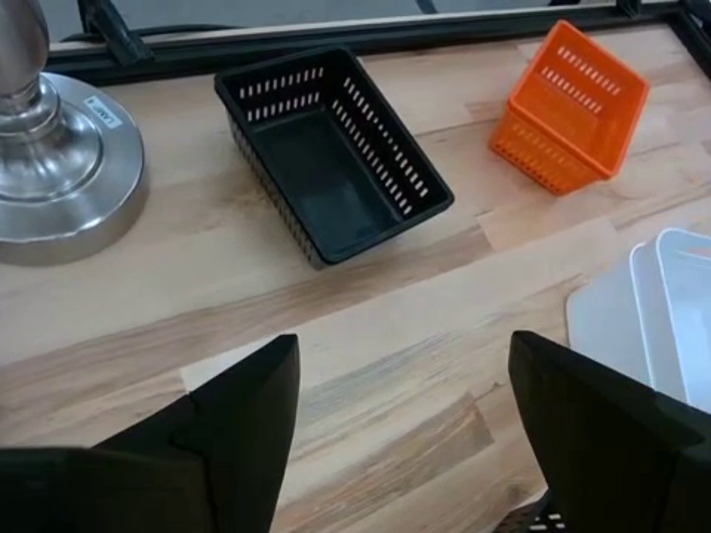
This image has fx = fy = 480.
(1) How far is the spot at (x=283, y=434) from me, looking through this camera?
Solution: 0.090 metres
(2) How far is the spot at (x=611, y=350) from me, looking through this camera?
Solution: 0.337 metres
(3) How far is the spot at (x=268, y=34) from me, looking through this camera?
Solution: 0.423 metres
(4) How far is the spot at (x=117, y=131) from me, looking through this camera?
Solution: 0.318 metres
(5) How far is the spot at (x=559, y=122) from me, looking through this camera?
Solution: 0.510 metres
(6) How far is the spot at (x=363, y=74) from me, looking through this camera?
Solution: 0.367 metres
(7) How far does the camera sit from the spot at (x=424, y=501)?
Solution: 0.318 metres
